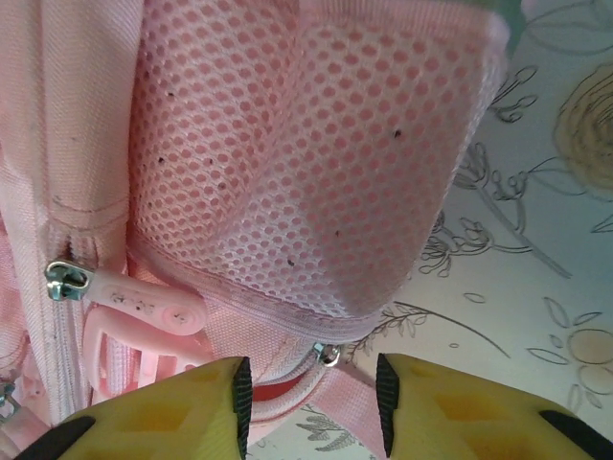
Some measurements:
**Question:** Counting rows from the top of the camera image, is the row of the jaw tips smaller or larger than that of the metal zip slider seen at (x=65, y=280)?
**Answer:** larger

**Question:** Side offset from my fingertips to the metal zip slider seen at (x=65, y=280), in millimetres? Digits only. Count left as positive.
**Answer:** 62

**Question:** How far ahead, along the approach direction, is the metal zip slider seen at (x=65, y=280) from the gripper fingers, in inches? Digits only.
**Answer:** 0.4

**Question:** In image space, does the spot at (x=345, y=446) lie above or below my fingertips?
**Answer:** below

